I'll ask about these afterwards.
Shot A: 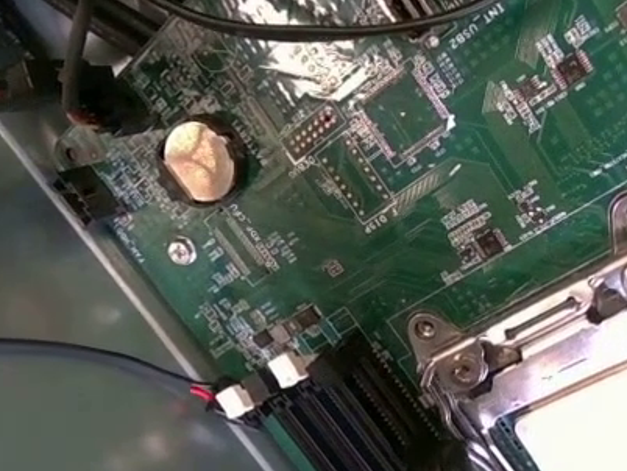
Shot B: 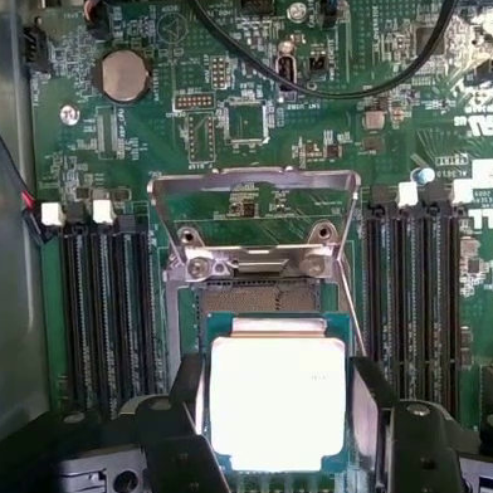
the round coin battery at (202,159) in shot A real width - 2 cm
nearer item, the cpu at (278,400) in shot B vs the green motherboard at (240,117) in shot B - The cpu
